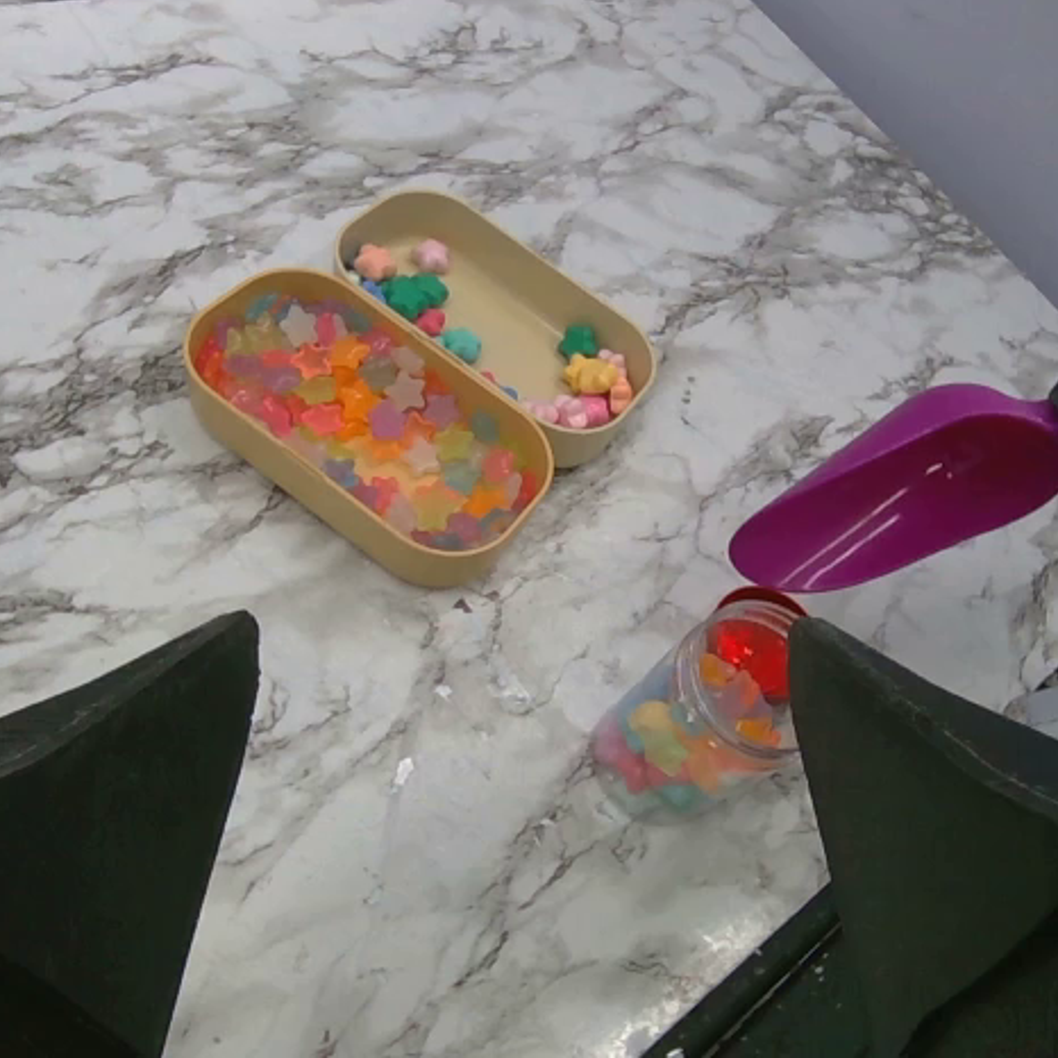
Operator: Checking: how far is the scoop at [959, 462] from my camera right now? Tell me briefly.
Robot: The estimated depth of the scoop at [959, 462] from the camera is 32 centimetres.
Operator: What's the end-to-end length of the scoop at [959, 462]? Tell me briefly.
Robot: The object referred to as the scoop at [959, 462] is roughly 12 centimetres long.
